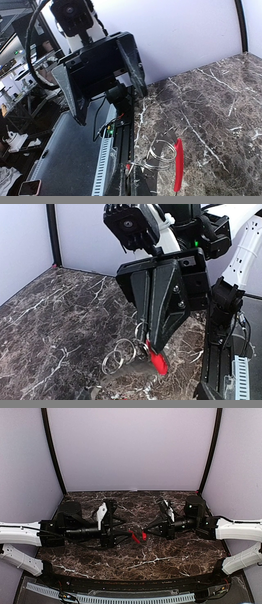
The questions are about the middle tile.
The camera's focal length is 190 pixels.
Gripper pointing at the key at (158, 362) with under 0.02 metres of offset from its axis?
no
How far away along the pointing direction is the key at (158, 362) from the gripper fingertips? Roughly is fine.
0.06 metres from the fingertips.
